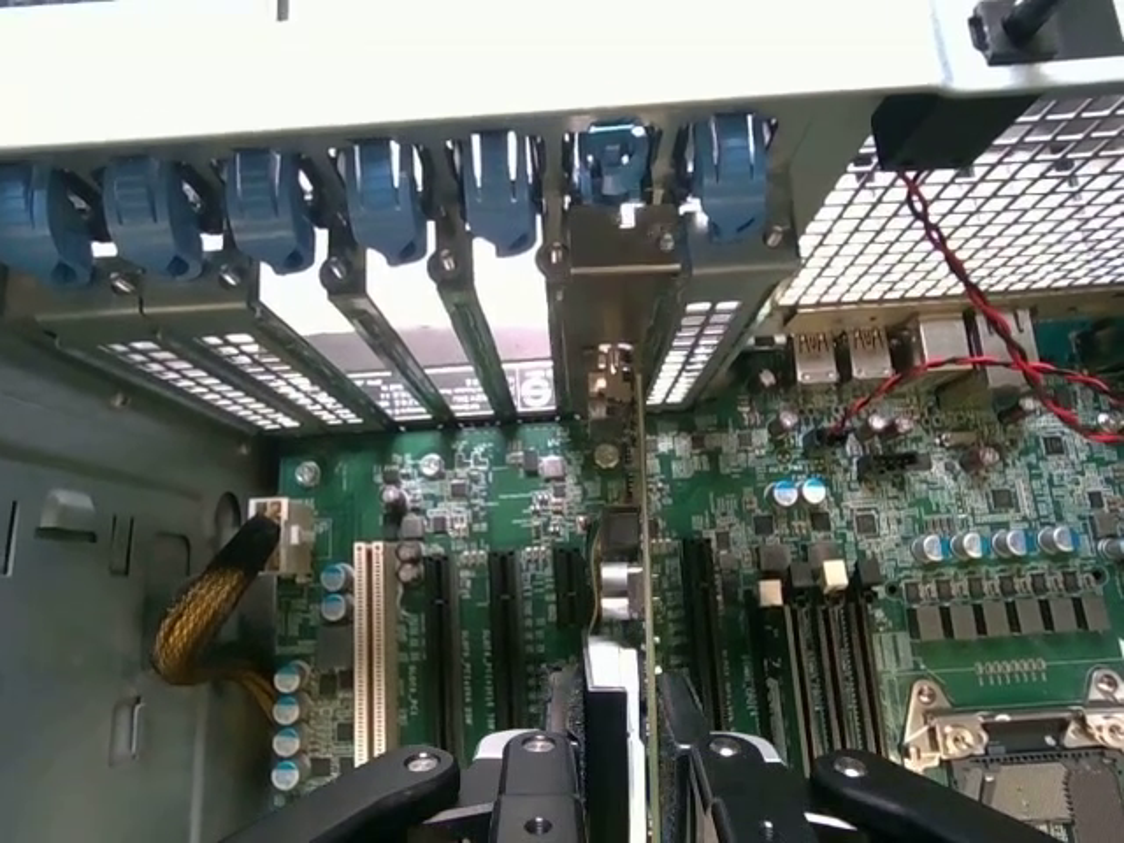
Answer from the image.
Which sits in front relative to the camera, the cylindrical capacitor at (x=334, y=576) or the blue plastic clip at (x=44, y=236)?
Between the blue plastic clip at (x=44, y=236) and the cylindrical capacitor at (x=334, y=576), the nearer to the camera turns out to be the blue plastic clip.
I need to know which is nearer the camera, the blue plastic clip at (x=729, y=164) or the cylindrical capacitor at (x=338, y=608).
For the blue plastic clip at (x=729, y=164) versus the cylindrical capacitor at (x=338, y=608), closer to the camera is the blue plastic clip.
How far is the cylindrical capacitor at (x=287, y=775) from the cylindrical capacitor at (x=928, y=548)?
The cylindrical capacitor at (x=287, y=775) and the cylindrical capacitor at (x=928, y=548) are 21 cm apart.
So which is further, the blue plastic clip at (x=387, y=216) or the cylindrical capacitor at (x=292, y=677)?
Between the cylindrical capacitor at (x=292, y=677) and the blue plastic clip at (x=387, y=216), the one that lies farther from the camera is the cylindrical capacitor.
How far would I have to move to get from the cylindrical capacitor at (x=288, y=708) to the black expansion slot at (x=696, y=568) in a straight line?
Going straight from the cylindrical capacitor at (x=288, y=708) to the black expansion slot at (x=696, y=568) covers 13 cm.
